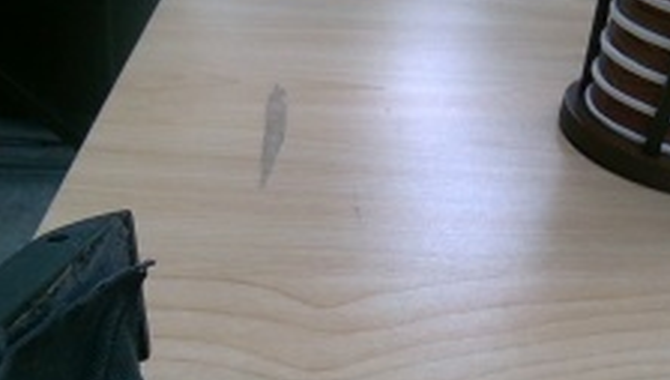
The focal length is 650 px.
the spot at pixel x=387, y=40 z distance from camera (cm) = 39.4
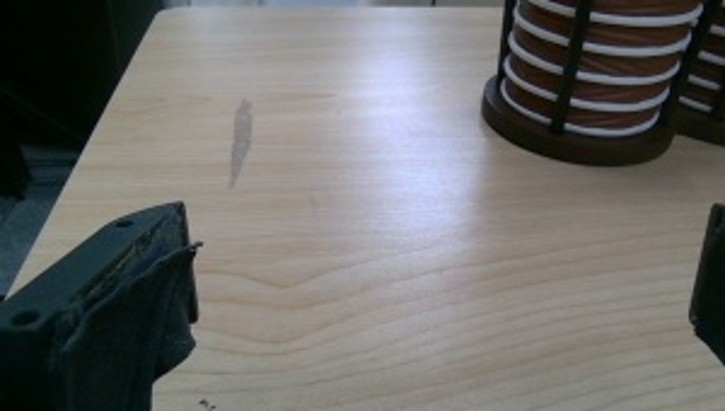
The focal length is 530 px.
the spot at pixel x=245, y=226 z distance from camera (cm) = 21.8
